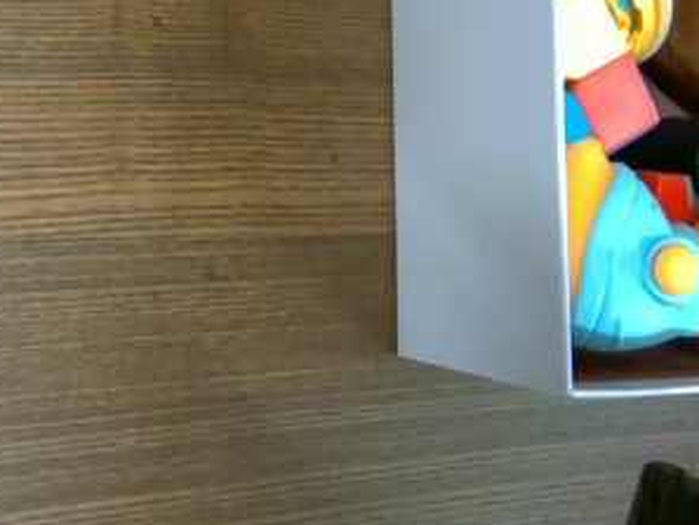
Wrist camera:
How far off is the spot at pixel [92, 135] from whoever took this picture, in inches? 9.1 in
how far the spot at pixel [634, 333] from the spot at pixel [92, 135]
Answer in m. 0.164 m
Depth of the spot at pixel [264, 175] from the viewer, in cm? 25.1 cm
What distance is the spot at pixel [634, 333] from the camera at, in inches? 8.0 in
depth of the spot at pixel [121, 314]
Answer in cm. 23.4 cm
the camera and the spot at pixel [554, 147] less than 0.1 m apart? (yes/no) No
